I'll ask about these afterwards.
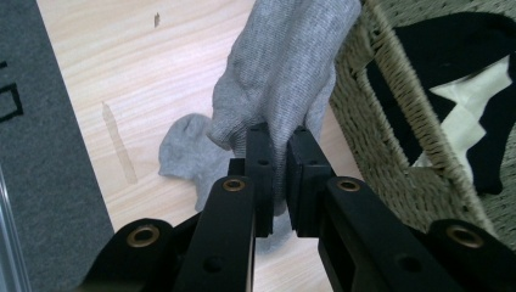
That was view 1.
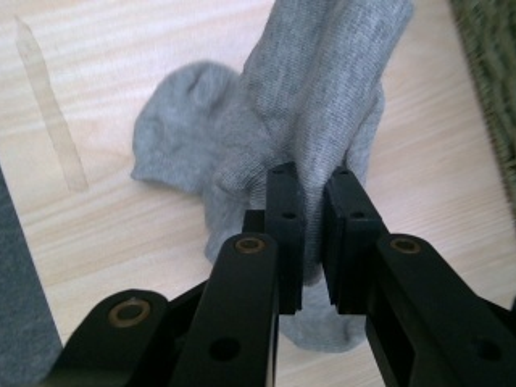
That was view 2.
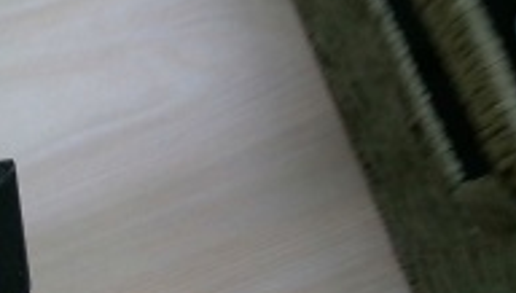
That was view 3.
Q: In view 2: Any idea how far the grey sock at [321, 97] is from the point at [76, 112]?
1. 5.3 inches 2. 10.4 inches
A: 1
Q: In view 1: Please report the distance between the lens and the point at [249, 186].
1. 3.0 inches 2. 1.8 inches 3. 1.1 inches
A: 1
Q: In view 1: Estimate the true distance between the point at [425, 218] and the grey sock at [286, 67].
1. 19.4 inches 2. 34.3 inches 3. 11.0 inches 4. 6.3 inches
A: 4
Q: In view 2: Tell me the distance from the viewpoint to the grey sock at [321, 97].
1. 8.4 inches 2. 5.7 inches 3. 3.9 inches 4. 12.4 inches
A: 3
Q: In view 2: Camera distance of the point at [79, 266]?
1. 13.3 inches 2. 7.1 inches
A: 2
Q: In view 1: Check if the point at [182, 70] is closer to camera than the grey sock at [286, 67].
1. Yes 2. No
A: 2
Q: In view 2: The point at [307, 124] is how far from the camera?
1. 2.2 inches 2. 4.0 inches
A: 2
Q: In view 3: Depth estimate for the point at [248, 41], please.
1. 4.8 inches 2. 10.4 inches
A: 2
